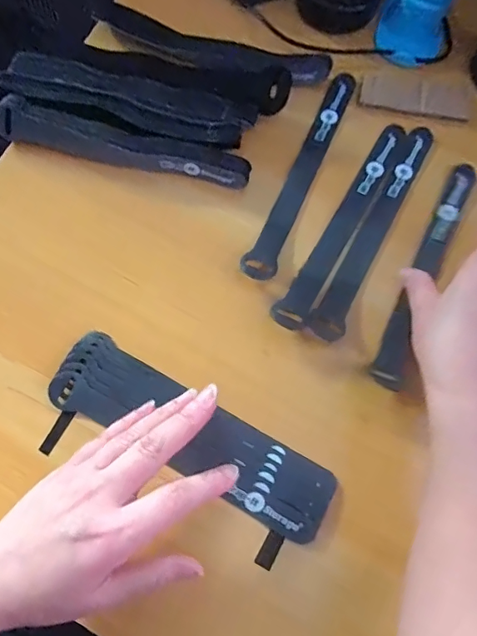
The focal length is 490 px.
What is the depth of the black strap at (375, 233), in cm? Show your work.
Edges: (419, 127), (320, 338)
True span ~ 17.5 cm
Span in pixels = sqrt((419 - 320)**2 + (338 - 127)**2) = 233 px
Distance from the camera = focal length * true span / span in pixels = 490 * 17.5 / 233 = 36.8 cm
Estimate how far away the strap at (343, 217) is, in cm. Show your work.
Edges: (403, 129), (280, 325)
True span ~ 17.3 cm
Span in pixels = sqrt((403 - 280)**2 + (325 - 129)**2) = 231 px
Distance from the camera = focal length * true span / span in pixels = 490 * 17.3 / 231 = 36.7 cm
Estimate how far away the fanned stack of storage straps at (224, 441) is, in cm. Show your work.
Edges: (62, 362), (326, 514)
True span ~ 20.8 cm
Span in pixels = sqrt((326 - 62)**2 + (514 - 362)**2) = 305 px
Distance from the camera = focal length * true span / span in pixels = 490 * 20.8 / 305 = 33.4 cm
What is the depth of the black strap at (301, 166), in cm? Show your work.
Edges: (354, 76), (252, 279)
True span ~ 17.5 cm
Span in pixels = sqrt((354 - 252)**2 + (279 - 76)**2) = 227 px
Distance from the camera = focal length * true span / span in pixels = 490 * 17.5 / 227 = 37.8 cm
